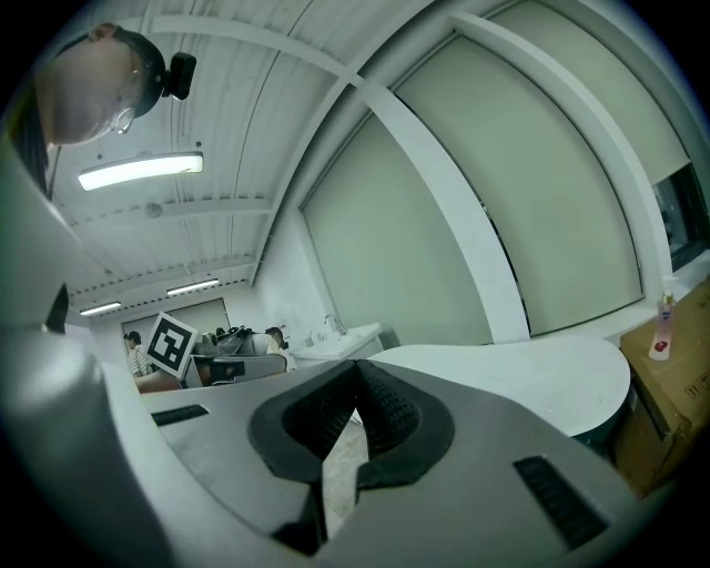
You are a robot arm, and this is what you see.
Query: what is distance of the spot at (394, 185) to the camera
A rough figure will do. Spell it out.
Result: Four feet.
Query: what is distance of the spot at (429, 296) to the camera
A rough figure will do. Spell it out.
Result: Four feet.
Query: what is distance of the spot at (424, 222) to the camera
A rough figure will do. Spell it out.
Result: Four feet.
Query: what is distance of the spot at (325, 306) to the camera
A rough figure will do. Spell it out.
Result: Seven feet.
Query: what is distance of the spot at (375, 206) to the camera
A rough figure will do. Spell it out.
Result: Five feet.
